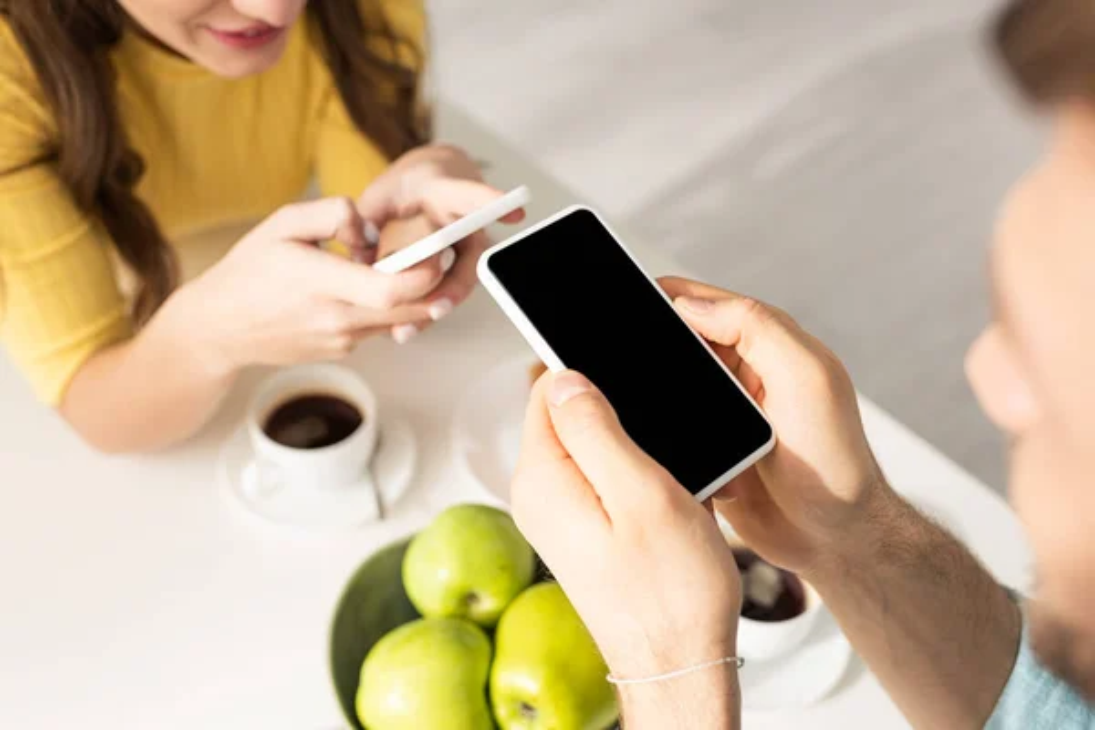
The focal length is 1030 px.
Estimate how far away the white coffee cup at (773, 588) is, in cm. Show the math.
Edges: (725, 519), (746, 660)
Real size ≈ 9.7 cm
Apparent size = √((746 - 725)² + (660 - 519)²) = 143 px
Depth = focal length · real size / apparent size = 1030 · 9.7 / 143 = 69.9 cm
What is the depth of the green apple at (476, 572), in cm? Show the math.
Edges: (401, 566), (535, 566)
Real size ≈ 8.6 cm
Apparent size = 535 - 401 = 134 px
Depth = focal length · real size / apparent size = 1030 · 8.6 / 134 = 66.1 cm
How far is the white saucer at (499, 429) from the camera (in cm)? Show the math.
Edges: (527, 352), (489, 494)
Real size ≈ 12.6 cm
Apparent size = √((527 - 489)² + (494 - 352)²) = 147 px
Depth = focal length · real size / apparent size = 1030 · 12.6 / 147 = 88.3 cm
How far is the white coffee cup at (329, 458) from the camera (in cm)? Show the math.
Edges: (247, 425), (378, 425)
Real size ≈ 10.3 cm
Apparent size = 378 - 247 = 131 px
Depth = focal length · real size / apparent size = 1030 · 10.3 / 131 = 81.0 cm
